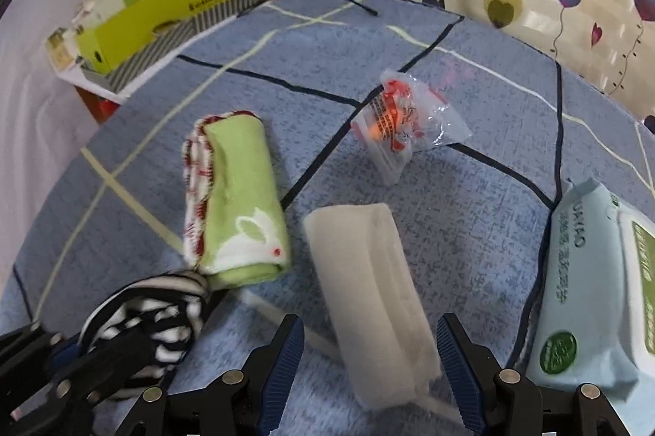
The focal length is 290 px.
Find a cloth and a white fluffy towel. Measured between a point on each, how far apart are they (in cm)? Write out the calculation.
Cloth: pixel (234, 224), depth ~ 12.9 cm
White fluffy towel: pixel (388, 351), depth ~ 12.6 cm
Difference across the image ~ 9.4 cm
Depth difference = 12.9 - 12.6 = 0.3 cm
Straight-line distance = sqrt(difference across the image**2 + depth difference**2) = sqrt(9.4**2 + 0.3**2) = 9.4 cm
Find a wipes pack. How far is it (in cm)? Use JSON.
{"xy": [610, 321], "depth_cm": 9.4}
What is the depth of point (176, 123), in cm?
19.6
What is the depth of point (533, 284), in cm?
15.7
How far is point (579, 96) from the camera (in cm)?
26.6
